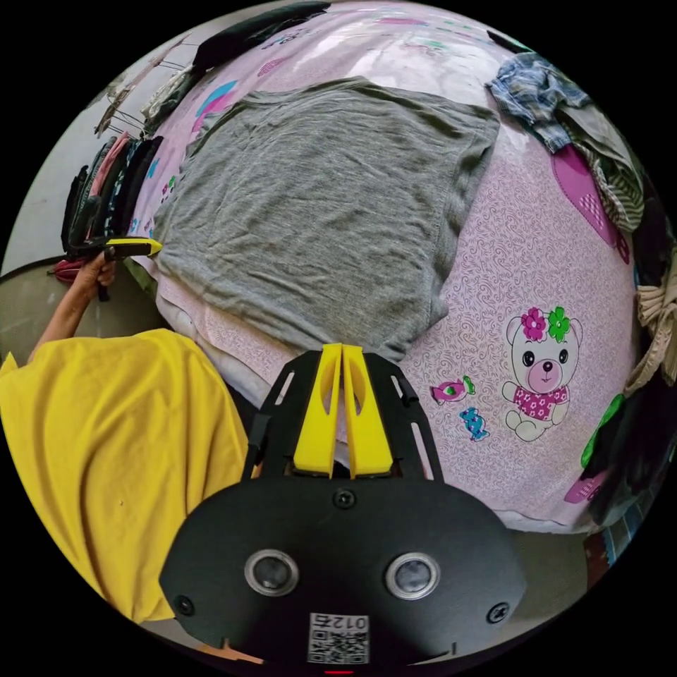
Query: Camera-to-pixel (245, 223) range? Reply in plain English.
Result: I'd estimate 0.187 metres.
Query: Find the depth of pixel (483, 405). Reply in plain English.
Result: Its depth is about 0.162 metres.
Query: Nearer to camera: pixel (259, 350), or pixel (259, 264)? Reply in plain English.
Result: Closer: pixel (259, 264)
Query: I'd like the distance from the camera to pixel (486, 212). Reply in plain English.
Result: Depth: 0.127 metres.
